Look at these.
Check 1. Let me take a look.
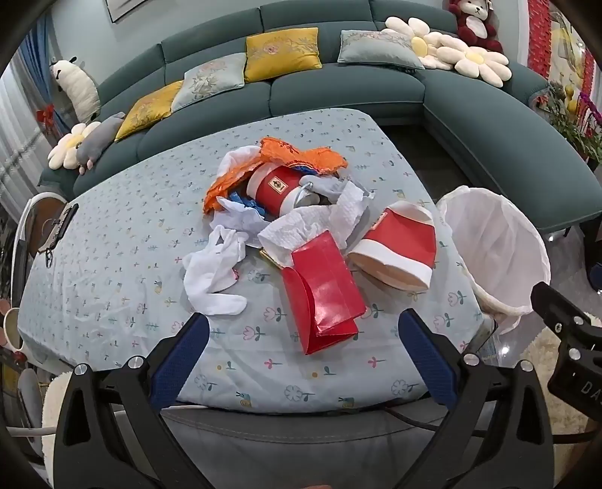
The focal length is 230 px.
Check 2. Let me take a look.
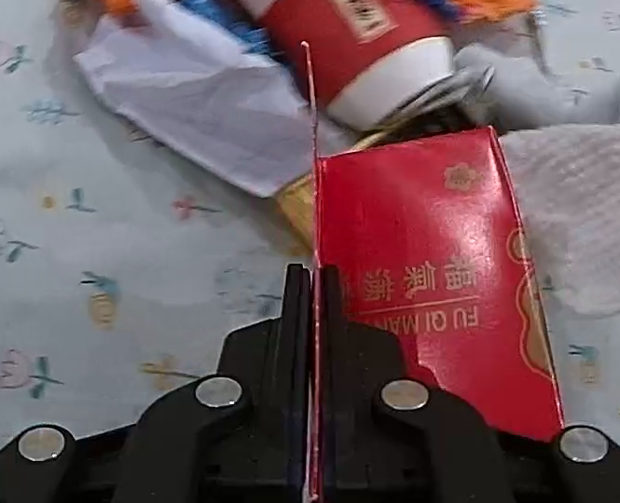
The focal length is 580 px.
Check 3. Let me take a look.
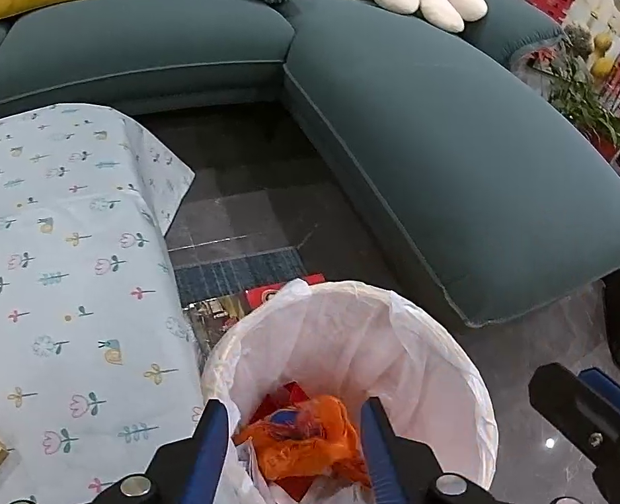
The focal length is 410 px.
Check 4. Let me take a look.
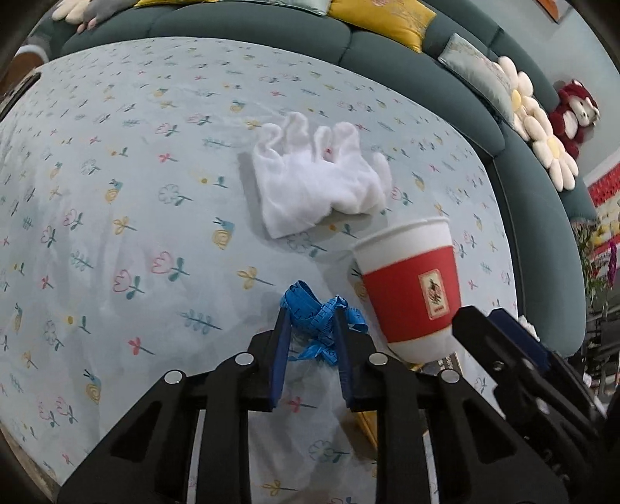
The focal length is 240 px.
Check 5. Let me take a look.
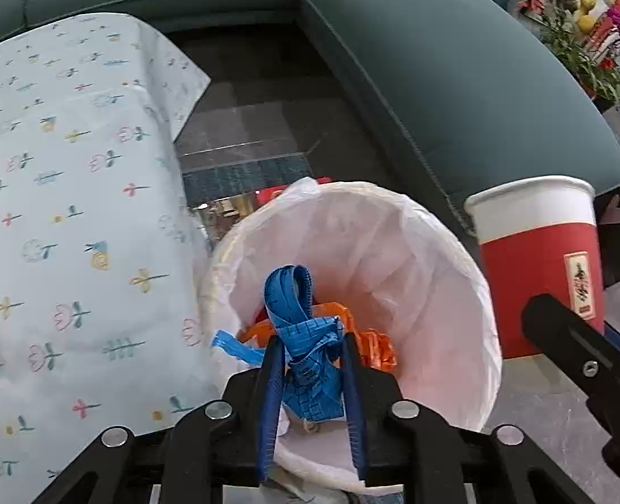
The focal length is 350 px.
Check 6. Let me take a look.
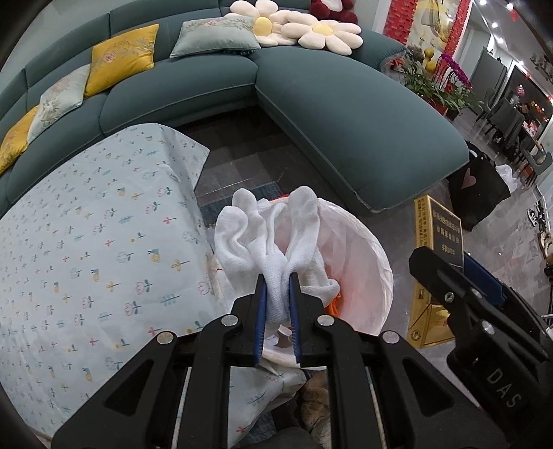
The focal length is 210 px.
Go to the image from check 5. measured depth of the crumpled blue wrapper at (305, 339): 111 mm
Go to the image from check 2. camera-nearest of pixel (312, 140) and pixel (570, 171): pixel (570, 171)
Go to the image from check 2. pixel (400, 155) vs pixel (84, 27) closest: pixel (400, 155)
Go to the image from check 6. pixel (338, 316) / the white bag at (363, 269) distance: 110 mm
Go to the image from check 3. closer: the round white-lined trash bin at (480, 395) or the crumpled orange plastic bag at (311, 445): the round white-lined trash bin
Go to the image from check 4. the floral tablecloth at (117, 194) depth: 126 mm
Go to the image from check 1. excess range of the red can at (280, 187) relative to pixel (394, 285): 68 mm
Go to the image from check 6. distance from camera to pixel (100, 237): 219 mm
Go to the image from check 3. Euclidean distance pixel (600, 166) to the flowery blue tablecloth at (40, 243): 1063 mm
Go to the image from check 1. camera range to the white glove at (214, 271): 243 mm
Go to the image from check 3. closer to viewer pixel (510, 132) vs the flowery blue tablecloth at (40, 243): the flowery blue tablecloth at (40, 243)
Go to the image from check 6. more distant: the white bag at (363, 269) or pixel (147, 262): the white bag at (363, 269)
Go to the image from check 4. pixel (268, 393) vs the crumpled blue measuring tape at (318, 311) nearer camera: pixel (268, 393)
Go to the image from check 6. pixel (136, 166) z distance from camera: 288 mm
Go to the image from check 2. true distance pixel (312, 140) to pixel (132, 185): 74 mm
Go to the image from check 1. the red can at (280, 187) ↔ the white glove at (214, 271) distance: 131 mm
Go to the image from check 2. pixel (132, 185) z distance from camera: 213 mm
